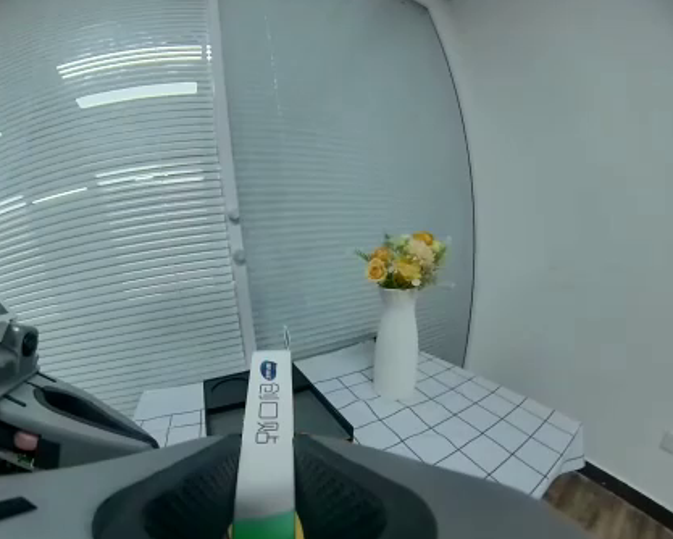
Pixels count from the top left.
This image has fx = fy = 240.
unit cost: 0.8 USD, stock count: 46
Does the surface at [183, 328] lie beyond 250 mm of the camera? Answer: Yes.
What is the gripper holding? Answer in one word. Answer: Box
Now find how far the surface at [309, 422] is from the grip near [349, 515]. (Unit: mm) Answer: ~323 mm
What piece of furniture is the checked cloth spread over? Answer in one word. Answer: Table
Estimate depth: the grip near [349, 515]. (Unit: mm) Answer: 54 mm, roughly.
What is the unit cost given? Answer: The unit cost is 0.8 USD.
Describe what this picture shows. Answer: A gripper holds a white and green box in front of a table with a checked cloth, a black tray and a white vase of yellow and orange flowers, with glass panels and blinds behind.
